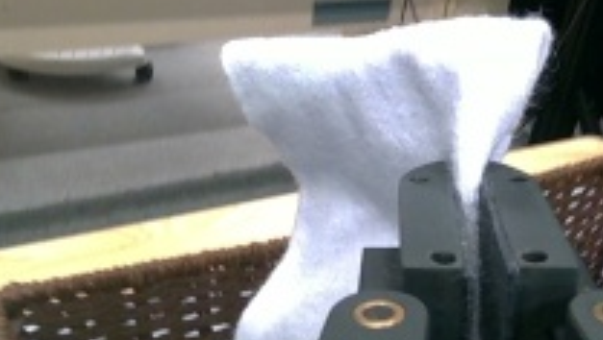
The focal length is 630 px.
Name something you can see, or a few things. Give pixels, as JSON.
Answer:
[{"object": "white sock", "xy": [393, 122]}]

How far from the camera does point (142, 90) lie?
1.99 metres

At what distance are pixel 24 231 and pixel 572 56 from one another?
1345mm

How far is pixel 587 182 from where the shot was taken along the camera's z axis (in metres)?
0.38

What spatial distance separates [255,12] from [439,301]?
1529 mm

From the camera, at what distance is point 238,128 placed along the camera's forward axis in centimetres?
183.4

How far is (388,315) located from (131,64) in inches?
80.35

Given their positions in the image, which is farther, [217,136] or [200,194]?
[217,136]

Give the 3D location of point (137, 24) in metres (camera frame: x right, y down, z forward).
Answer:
(-0.360, -0.326, 1.479)

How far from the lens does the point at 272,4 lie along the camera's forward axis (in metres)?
1.55

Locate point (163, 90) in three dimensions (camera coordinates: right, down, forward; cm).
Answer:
(-41.1, -24.1, 199.9)

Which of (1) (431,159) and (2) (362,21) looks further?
(2) (362,21)

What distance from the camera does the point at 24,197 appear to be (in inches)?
60.33

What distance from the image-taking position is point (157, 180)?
5.270 ft

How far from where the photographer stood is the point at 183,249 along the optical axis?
0.50 metres

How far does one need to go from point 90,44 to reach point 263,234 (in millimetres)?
1104

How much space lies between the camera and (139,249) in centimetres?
49.9

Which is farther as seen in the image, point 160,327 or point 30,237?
point 30,237
